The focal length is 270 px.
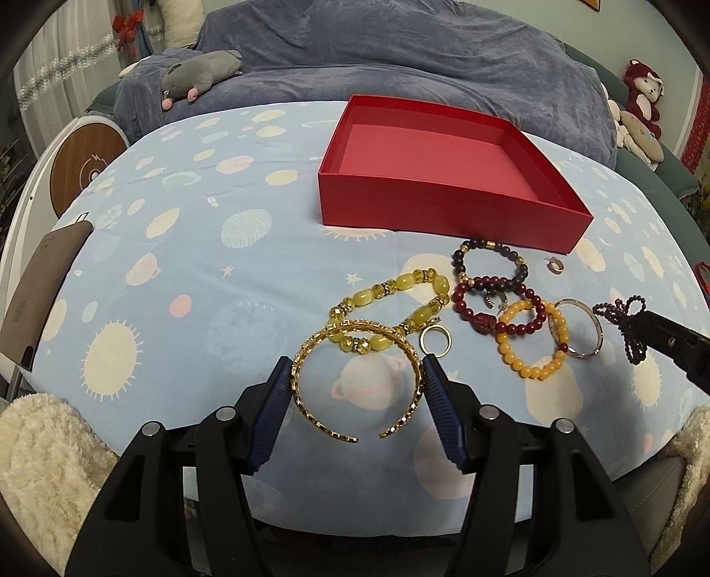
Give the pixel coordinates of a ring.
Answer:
(437, 341)

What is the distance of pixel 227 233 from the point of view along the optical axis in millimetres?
211

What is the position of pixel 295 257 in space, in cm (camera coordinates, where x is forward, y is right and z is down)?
(19.5, -4.4, -2.2)

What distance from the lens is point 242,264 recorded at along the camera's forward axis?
19.1 centimetres

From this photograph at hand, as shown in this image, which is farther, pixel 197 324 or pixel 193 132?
pixel 193 132

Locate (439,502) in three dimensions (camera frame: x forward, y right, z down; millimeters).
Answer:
(103, 43, 109)

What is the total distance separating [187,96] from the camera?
733mm

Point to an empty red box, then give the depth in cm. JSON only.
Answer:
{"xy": [443, 202], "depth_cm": 18.5}

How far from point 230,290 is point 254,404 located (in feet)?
0.38

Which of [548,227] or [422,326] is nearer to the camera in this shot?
[422,326]

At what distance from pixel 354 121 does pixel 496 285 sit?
12.23 inches

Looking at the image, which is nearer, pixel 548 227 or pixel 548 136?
pixel 548 227

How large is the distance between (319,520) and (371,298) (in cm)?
13.5

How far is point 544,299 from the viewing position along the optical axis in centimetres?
17.8

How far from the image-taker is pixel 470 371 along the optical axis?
0.15 m

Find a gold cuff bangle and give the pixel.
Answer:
(310, 399)

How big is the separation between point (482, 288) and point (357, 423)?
0.12 meters

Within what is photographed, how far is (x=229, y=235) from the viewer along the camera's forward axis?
0.21 meters

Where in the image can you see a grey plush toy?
[199,73]

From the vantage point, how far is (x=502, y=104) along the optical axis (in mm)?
729

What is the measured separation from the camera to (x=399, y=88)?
0.73 meters

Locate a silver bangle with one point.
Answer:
(595,328)
